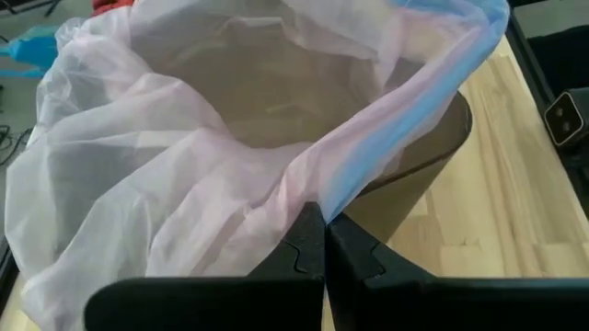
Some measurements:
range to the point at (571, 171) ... 30.6 centimetres
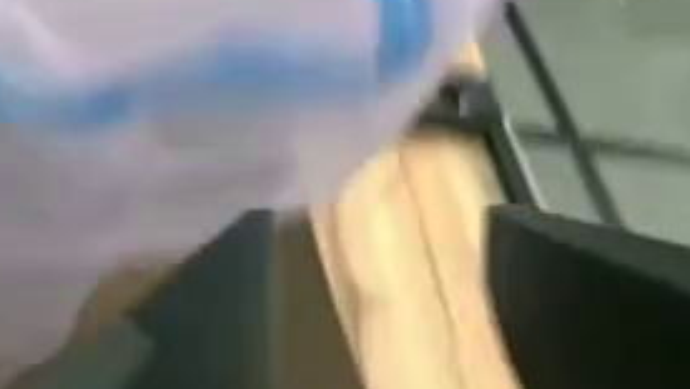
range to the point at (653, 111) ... 252.8 centimetres
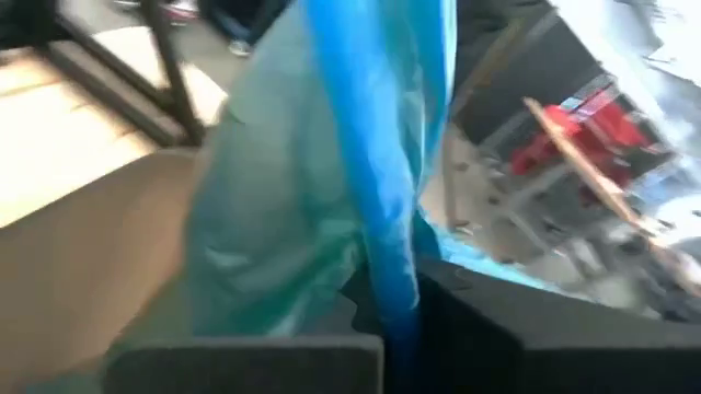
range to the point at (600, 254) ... 299.5 centimetres
